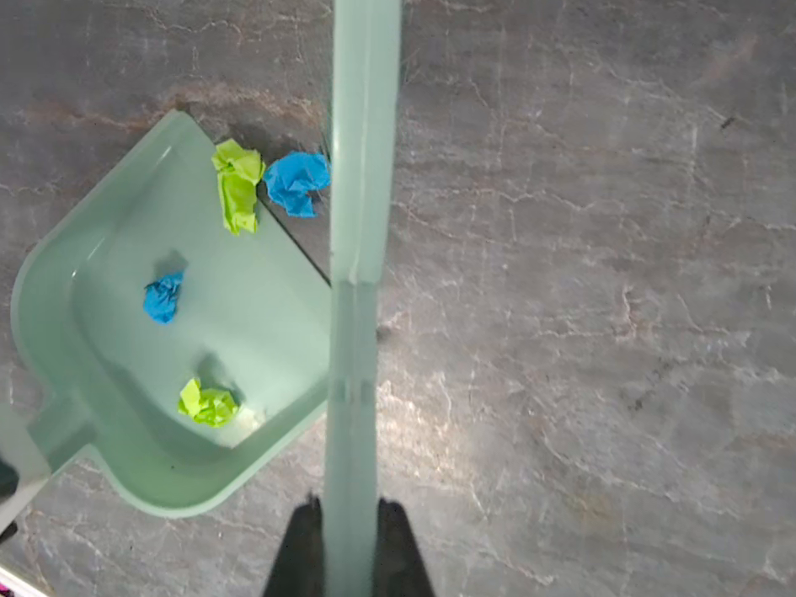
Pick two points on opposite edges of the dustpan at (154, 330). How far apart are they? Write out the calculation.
Physical span ≈ 15.0 cm
Edge pixels: (61, 221), (266, 460)
Apparent span = √((266 − 61)² + (460 − 221)²) = 315 px
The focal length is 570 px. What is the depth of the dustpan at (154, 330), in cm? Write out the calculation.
Depth = focal length × physical span ÷ apparent span = 570 × 15.0 ÷ 315 = 27.1 cm
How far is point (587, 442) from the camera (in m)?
0.250
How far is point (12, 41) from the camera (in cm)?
28.8
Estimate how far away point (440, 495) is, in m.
0.268
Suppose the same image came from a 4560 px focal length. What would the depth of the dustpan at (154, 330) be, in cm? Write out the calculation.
Depth = focal length × physical span ÷ apparent span = 4560 × 15.0 ÷ 315 = 217.1 cm
